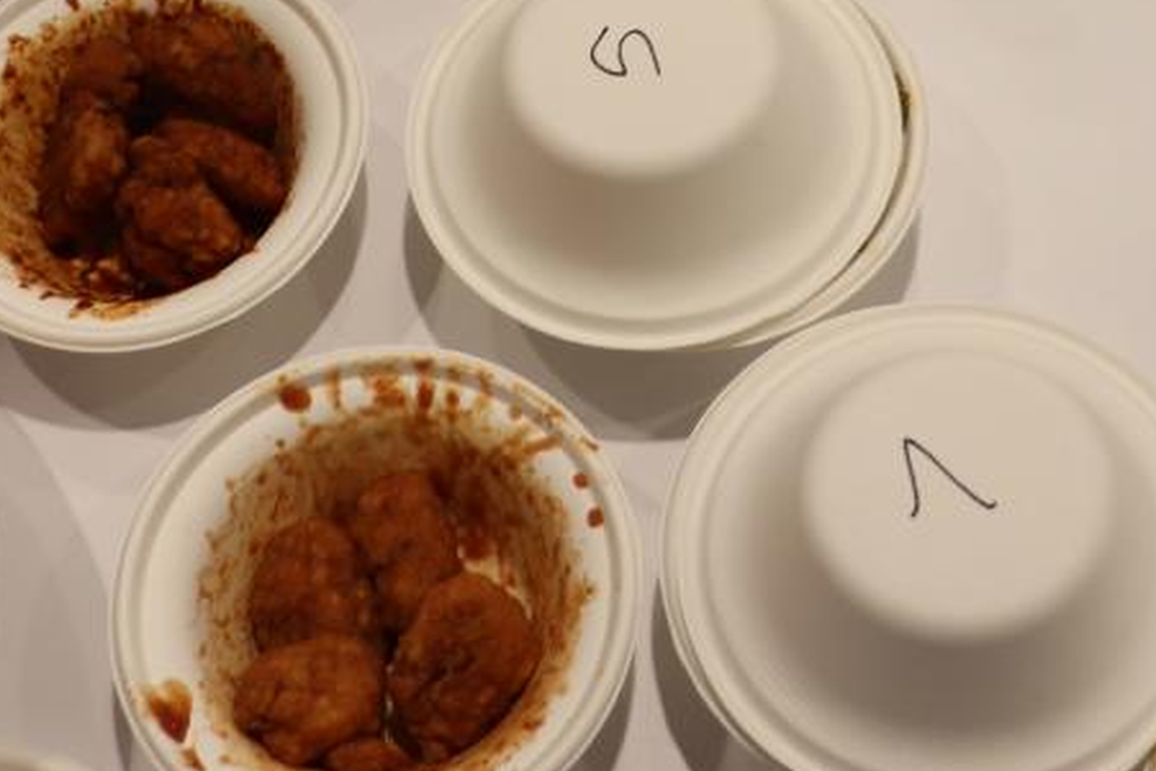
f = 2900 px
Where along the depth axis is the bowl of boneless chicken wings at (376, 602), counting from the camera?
The range from the camera to the bowl of boneless chicken wings at (376, 602) is 81.6 centimeters.
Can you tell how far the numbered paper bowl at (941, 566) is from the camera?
The numbered paper bowl at (941, 566) sits 75.6 centimeters from the camera.
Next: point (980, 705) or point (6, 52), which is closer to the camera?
Between point (980, 705) and point (6, 52), the one closer to the camera is point (980, 705).
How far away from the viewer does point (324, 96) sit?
From where the picture was taken, point (324, 96) is about 87.4 centimeters away.
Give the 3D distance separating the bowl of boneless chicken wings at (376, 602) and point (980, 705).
The Euclidean distance from the bowl of boneless chicken wings at (376, 602) to point (980, 705) measures 17.3 centimeters.
